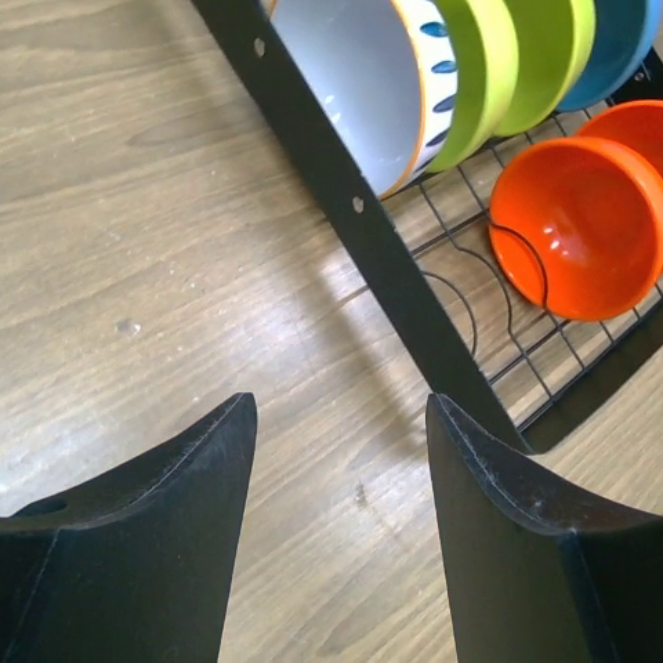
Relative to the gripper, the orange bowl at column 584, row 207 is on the right.
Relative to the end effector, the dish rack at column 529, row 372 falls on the right.
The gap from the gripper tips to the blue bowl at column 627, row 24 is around 0.339 metres.
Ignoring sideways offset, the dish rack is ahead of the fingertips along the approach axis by 0.132 metres.
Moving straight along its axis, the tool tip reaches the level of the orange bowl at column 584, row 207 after 0.193 metres.
